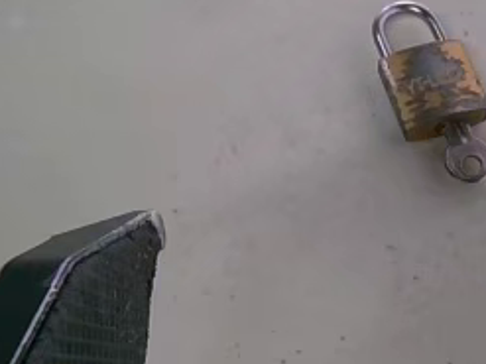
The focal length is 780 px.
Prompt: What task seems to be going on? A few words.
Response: Reaching for a padlock

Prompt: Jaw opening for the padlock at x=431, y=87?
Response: 2.6 centimetres

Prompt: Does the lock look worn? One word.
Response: Yes

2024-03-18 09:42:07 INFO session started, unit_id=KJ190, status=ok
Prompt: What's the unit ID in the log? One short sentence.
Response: The unit ID is KJ190.

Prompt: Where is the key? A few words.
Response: In the bottom of the padlock

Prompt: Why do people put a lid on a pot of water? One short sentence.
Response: A lid keeps heat in so the water boils faster.

